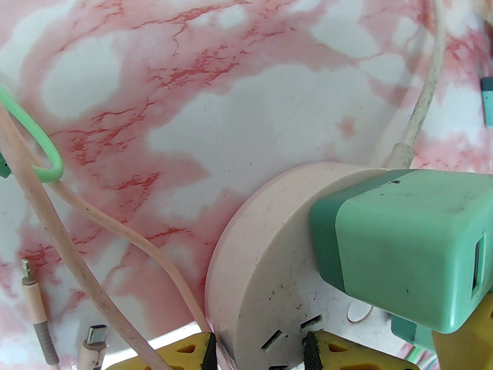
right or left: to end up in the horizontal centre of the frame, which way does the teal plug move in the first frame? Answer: left
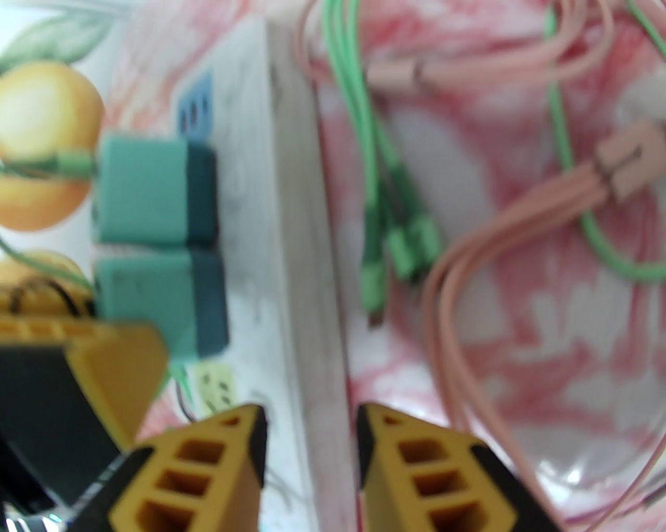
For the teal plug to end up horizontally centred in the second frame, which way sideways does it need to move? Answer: right
